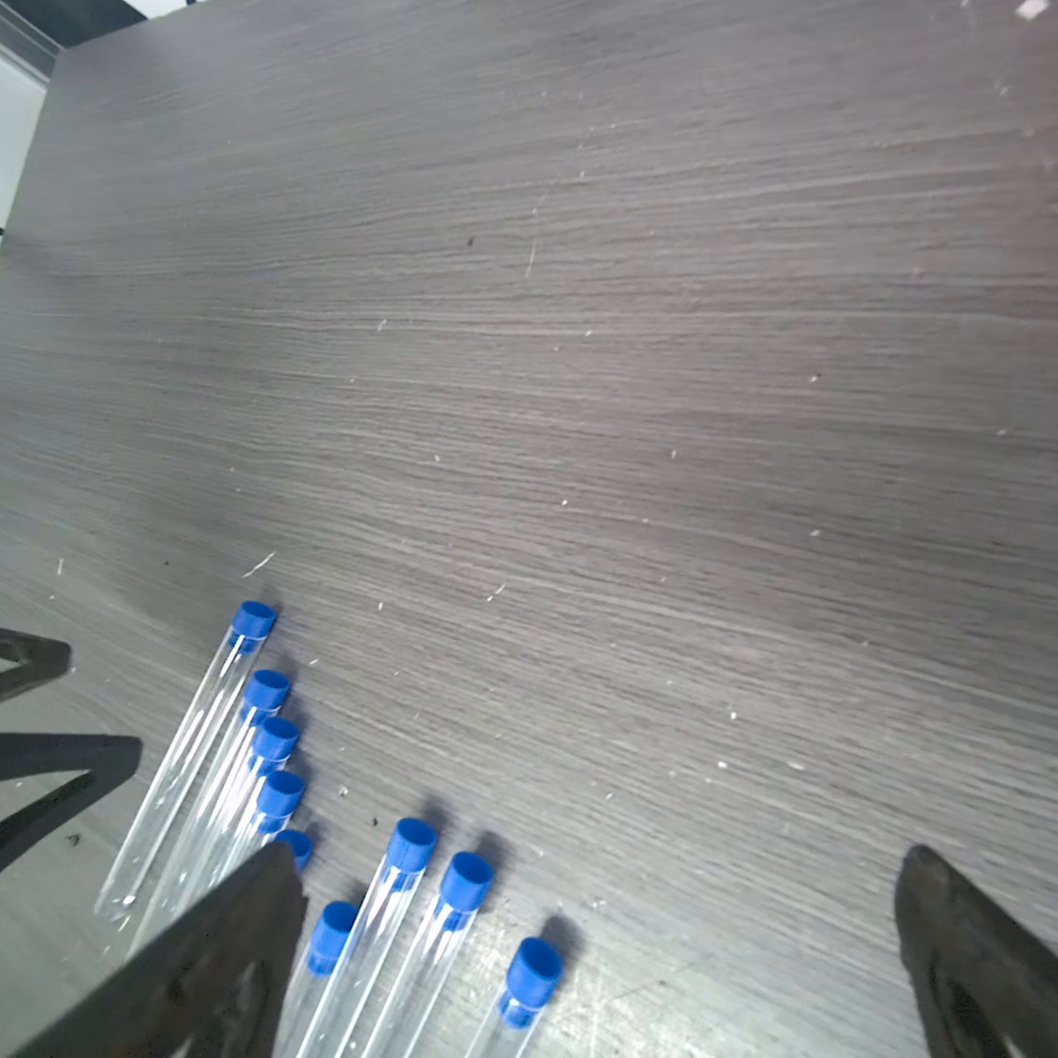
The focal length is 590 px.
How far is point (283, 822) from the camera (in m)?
0.256
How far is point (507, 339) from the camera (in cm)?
25.3
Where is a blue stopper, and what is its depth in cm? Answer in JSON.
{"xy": [413, 835], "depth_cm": 21.8}
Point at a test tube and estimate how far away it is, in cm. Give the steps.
Location: (255, 619)
Endpoints: (105, 917), (262, 604)
Span in pixels = √((262 − 105)² + (917 − 604)²) = 350 px
Physical span ≈ 17.5 cm
Distance from the camera = focal length × physical span ÷ span in pixels = 590 × 17.5 ÷ 350 = 29.5 cm
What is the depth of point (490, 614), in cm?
23.3
